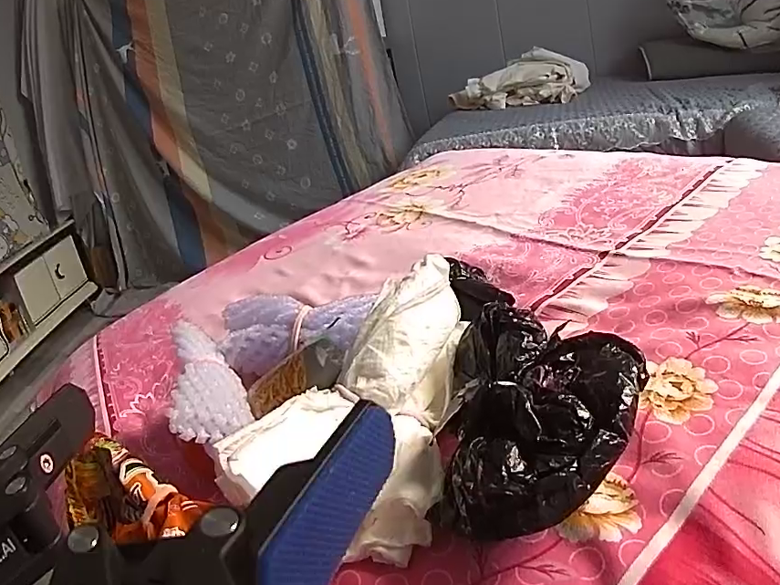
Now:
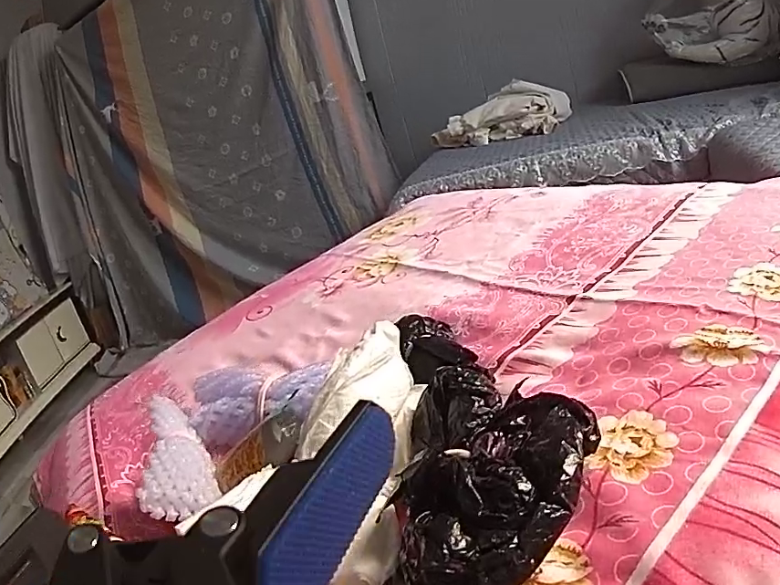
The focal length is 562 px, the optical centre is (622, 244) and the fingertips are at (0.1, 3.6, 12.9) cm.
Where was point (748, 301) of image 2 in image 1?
out of view
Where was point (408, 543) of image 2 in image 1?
[462, 467]
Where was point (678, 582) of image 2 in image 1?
[721, 517]
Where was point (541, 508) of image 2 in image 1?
[600, 435]
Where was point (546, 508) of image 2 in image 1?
[606, 435]
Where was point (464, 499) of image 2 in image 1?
[522, 425]
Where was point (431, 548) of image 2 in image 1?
[489, 470]
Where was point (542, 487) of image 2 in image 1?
[600, 416]
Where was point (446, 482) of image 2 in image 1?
[503, 408]
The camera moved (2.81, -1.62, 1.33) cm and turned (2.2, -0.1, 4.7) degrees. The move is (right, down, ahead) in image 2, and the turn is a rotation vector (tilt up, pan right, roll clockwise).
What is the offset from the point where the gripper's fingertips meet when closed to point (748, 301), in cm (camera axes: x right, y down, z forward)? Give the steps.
Match in image 1: out of view, so can't triangulate
Depth by eye ≈ 36.5 cm
Right of the camera ≈ 8.4 cm
Down from the camera ≈ 3.8 cm
Offset = (right, down, depth) − fingertips = (8.4, 3.8, 36.5) − (0.1, 3.6, 12.9) = (8.3, 0.2, 23.6) cm
Between the fingers? no
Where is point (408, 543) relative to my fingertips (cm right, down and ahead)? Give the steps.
Match in image 1: (462, 467)
Lens distortion: too large to triangulate
Depth by eye ≈ 17.9 cm
Right of the camera ≈ -8.1 cm
Down from the camera ≈ 11.3 cm
Offset = (right, down, depth) − fingertips = (-8.1, 11.3, 17.9) − (0.1, 3.6, 12.9) = (-8.2, 7.7, 5.0) cm
Between the fingers? no
